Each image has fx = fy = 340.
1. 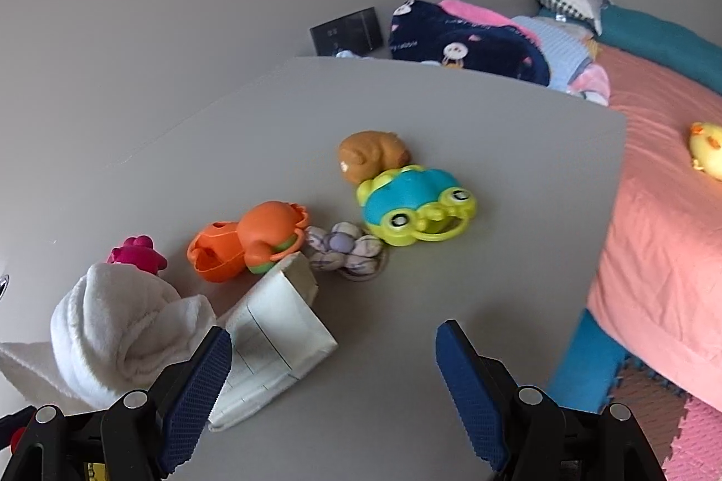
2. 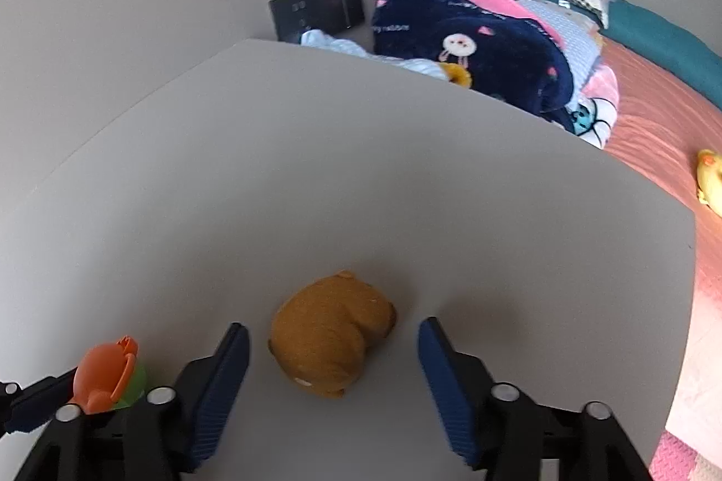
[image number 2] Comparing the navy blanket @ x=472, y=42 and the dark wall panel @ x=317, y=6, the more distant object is the dark wall panel.
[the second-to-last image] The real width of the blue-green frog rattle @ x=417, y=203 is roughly 2.2 inches.
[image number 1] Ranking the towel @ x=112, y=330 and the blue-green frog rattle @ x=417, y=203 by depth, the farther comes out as the blue-green frog rattle.
